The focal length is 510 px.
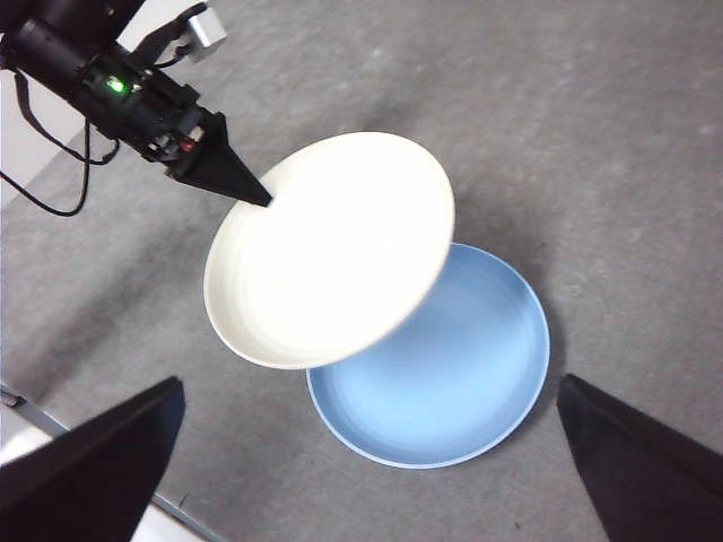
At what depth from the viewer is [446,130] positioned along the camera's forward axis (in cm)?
57.8

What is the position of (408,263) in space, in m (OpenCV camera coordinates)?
(0.026, -0.004, 0.347)

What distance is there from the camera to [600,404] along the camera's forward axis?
103mm

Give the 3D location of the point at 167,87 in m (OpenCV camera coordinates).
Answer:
(-0.141, -0.127, 0.357)

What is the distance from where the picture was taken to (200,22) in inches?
14.49

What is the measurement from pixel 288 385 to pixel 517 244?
245 millimetres

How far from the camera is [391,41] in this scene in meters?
0.704

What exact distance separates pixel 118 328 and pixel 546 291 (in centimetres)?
43.9

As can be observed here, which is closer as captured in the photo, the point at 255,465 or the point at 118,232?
the point at 255,465

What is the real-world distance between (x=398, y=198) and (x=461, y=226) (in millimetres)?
147

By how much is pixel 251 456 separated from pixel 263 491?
0.032 m

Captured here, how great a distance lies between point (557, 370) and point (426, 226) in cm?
16.2

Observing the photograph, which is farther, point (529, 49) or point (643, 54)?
point (529, 49)

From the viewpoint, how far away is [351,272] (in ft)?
1.221

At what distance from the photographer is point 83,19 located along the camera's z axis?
12.82 inches

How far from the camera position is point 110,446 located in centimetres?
9.3

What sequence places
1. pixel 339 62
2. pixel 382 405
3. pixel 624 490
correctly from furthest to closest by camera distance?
pixel 339 62 → pixel 382 405 → pixel 624 490

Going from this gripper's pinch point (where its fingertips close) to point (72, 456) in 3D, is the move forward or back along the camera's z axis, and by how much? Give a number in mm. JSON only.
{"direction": "back", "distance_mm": 38}

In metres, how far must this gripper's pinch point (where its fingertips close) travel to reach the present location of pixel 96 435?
0.059

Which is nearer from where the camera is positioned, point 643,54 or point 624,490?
point 624,490

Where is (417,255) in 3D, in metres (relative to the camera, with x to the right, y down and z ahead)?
(0.032, -0.009, 0.343)

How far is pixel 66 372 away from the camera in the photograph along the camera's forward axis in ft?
1.759

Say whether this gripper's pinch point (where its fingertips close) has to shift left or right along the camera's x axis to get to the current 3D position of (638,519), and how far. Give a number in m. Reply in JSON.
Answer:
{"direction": "right", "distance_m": 0.047}

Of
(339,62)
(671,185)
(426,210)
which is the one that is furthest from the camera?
(339,62)

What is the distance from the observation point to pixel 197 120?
0.371 m

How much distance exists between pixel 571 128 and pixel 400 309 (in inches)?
12.68

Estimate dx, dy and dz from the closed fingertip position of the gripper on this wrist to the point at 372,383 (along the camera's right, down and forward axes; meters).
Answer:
(0.000, 0.066, 0.303)
